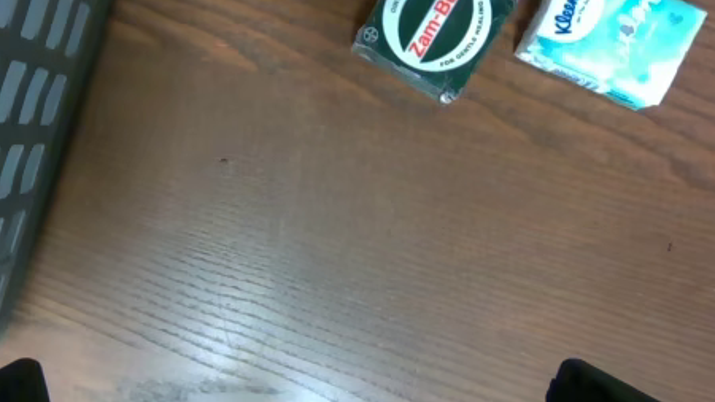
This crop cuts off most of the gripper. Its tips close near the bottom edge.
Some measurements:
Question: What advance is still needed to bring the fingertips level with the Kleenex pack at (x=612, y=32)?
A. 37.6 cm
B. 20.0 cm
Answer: B.

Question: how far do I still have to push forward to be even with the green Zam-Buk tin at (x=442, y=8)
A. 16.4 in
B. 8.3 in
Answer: B.

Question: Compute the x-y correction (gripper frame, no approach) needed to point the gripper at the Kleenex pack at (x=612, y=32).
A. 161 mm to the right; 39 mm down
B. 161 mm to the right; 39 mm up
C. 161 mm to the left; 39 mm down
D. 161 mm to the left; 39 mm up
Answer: B.

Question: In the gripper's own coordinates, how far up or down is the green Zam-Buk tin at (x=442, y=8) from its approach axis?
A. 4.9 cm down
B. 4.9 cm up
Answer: B.

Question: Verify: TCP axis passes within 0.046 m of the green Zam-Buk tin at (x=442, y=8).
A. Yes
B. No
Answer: B.

